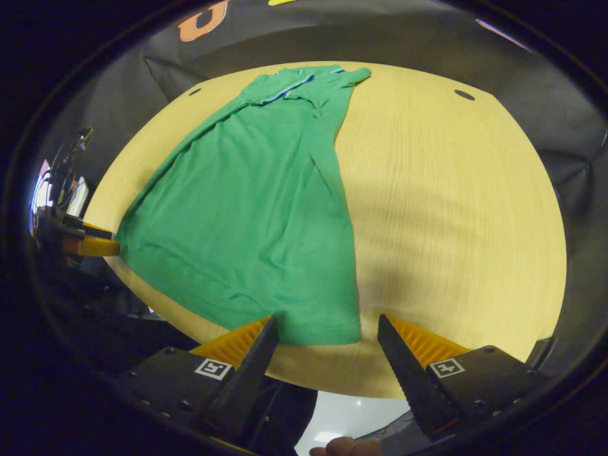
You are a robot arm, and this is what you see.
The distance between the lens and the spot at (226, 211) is 20.5 centimeters.
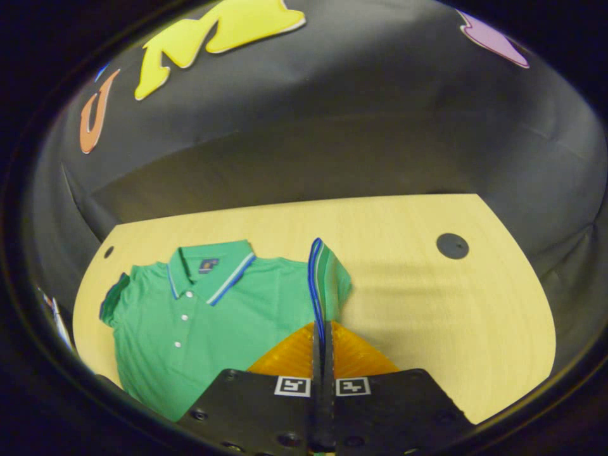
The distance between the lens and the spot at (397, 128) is 23.1 centimeters.
